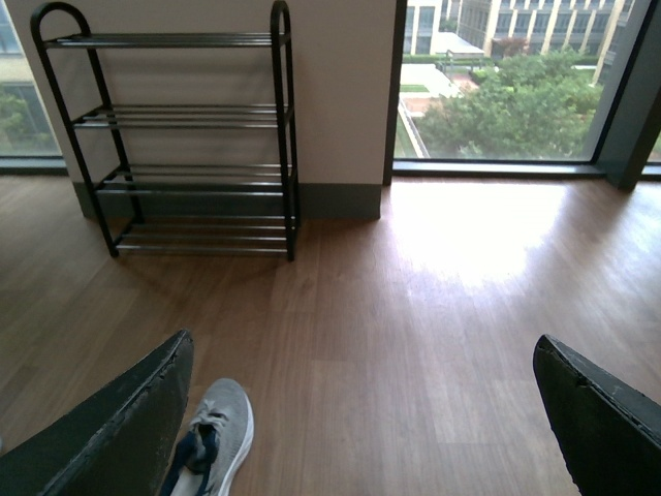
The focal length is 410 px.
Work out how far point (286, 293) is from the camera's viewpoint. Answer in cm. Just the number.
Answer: 94.6
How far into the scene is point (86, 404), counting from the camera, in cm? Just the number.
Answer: 7.0
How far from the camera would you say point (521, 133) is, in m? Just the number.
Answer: 1.539
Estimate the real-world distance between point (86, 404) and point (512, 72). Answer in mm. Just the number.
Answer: 1653
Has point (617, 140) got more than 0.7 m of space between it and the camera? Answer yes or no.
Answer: Yes
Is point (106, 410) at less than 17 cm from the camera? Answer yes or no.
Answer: Yes
